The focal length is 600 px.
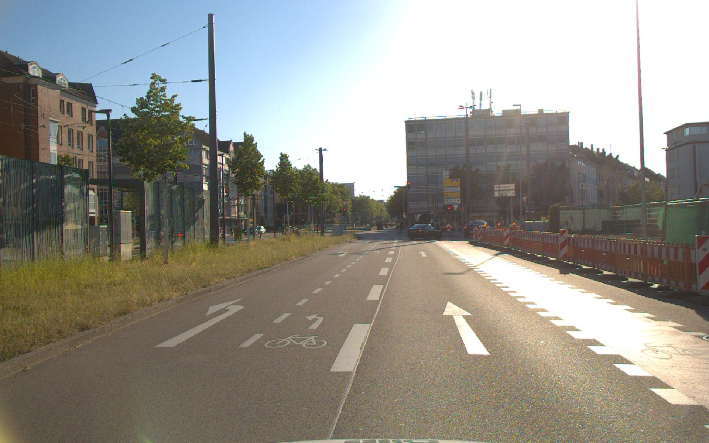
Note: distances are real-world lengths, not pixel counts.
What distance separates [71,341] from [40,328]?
887mm

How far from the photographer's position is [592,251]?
19.6 meters

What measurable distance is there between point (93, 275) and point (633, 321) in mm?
11224

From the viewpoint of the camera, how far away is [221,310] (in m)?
10.8

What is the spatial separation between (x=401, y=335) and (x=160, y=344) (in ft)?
10.5

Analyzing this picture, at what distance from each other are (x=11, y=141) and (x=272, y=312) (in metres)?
62.4

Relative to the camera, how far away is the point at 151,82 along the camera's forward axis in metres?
18.3

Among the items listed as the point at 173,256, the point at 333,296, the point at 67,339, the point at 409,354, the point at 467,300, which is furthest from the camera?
the point at 173,256

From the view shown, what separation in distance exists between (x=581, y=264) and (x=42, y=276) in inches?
666

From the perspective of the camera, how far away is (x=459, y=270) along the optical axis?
773 inches

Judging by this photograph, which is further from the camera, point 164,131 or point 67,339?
point 164,131

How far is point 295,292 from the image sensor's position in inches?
529

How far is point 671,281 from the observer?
537 inches

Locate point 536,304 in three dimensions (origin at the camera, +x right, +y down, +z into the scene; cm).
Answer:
(340, 159, 1148)

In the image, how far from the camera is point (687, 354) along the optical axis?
7.04 meters

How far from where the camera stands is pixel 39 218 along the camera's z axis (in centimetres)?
1452

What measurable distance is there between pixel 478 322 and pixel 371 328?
1744mm

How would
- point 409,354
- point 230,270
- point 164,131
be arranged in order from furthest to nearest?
point 164,131, point 230,270, point 409,354

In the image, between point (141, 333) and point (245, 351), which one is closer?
point (245, 351)

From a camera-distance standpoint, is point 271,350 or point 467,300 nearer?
point 271,350

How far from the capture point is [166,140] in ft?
60.5

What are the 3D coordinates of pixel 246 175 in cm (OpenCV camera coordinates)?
(-548, -192, 2859)

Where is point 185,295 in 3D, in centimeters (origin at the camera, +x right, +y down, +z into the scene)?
(-352, 149, 1200)
